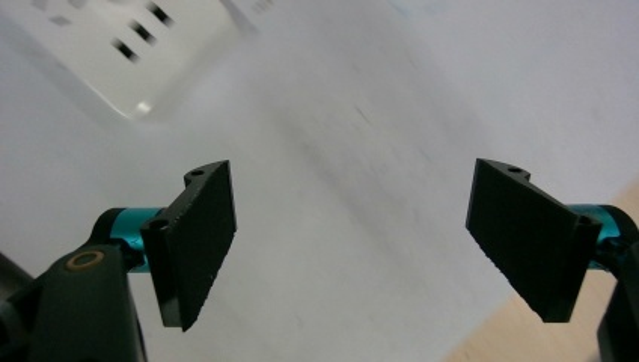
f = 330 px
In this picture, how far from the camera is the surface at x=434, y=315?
Roughly 24.3 cm.
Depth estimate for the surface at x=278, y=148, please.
Estimated at 22.0 cm.
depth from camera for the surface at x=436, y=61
Somewhere near 21.9 cm.
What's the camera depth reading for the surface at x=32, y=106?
20.6 cm.
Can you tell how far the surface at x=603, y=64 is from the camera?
Roughly 22.4 cm from the viewpoint.
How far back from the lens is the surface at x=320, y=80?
About 21.7 cm from the camera.
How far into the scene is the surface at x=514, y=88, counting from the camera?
22.4 cm, roughly.
